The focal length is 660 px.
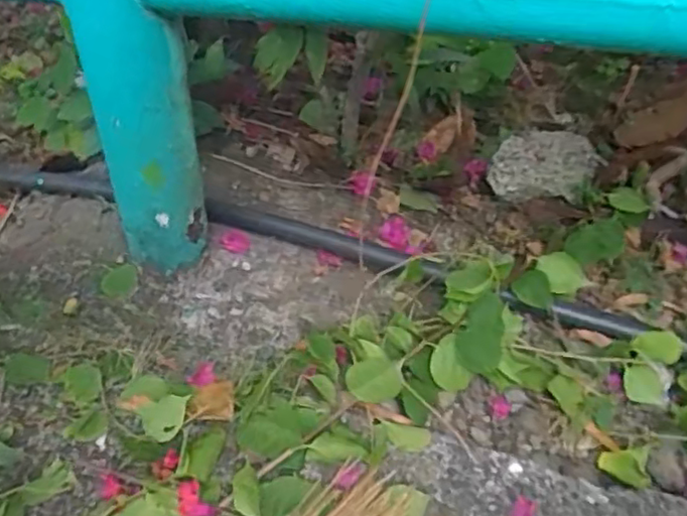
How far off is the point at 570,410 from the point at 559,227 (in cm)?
23.9

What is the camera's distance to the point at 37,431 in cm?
63.4

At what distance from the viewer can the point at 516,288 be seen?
72.6 cm

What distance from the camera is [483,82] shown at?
89.7 centimetres

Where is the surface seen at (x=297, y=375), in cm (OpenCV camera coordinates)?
(-4.5, 11.4, 63.9)

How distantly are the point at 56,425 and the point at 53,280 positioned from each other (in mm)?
199

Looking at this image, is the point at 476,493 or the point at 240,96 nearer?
the point at 476,493

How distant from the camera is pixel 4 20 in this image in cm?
150.8

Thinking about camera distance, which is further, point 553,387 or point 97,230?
point 97,230

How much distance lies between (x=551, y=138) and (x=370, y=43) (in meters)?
0.354

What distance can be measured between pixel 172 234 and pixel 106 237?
6.68 inches

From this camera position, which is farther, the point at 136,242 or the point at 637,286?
the point at 637,286

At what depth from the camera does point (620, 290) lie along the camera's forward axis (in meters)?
0.783

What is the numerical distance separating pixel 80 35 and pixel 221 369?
34.1 centimetres

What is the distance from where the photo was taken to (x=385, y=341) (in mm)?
680

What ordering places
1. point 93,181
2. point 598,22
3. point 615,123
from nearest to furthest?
point 598,22 → point 93,181 → point 615,123

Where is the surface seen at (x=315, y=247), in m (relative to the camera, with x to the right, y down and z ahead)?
(-0.033, -0.013, 0.791)

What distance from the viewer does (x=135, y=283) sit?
2.465ft

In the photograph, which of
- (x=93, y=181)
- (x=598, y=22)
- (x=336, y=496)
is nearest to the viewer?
(x=598, y=22)

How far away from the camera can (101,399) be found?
2.117ft

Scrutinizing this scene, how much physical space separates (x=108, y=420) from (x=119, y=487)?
0.084 m

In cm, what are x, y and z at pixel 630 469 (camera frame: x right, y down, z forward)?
(26.8, 19.7, 61.4)

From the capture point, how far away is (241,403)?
2.075ft
